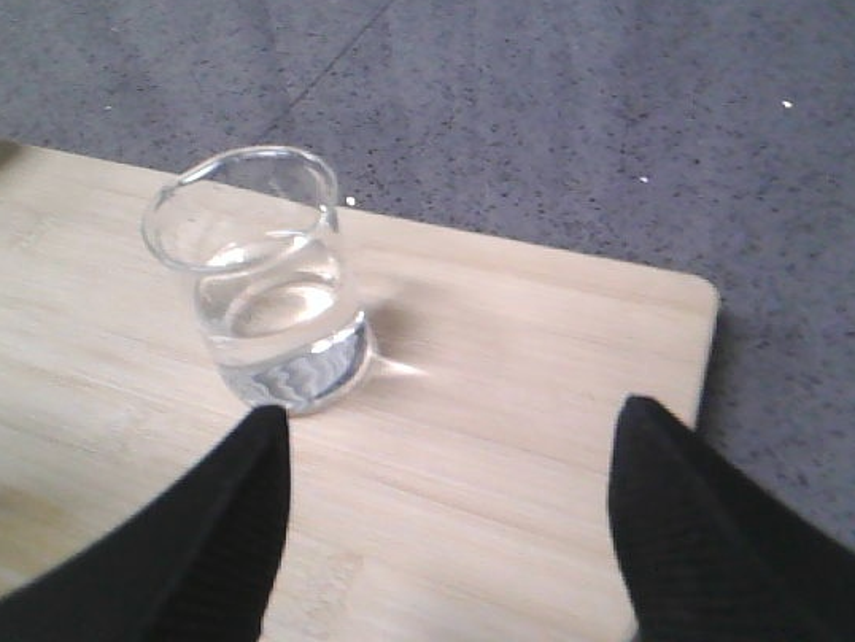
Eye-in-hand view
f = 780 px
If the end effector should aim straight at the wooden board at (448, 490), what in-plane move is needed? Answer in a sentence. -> Adjust 0.3 cm to the left and 5.4 cm down.
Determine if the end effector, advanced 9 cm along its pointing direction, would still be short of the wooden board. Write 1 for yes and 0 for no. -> 0
